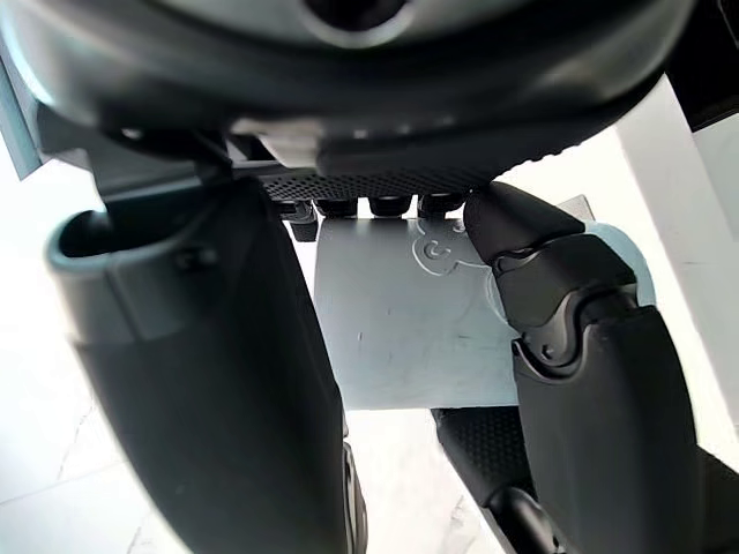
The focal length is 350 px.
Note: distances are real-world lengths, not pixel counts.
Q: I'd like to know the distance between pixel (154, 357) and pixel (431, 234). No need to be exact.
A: ~8 cm
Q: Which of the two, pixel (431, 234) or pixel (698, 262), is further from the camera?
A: pixel (698, 262)
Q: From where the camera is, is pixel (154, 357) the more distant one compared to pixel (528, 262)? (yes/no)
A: no
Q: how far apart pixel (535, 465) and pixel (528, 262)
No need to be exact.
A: ~5 cm
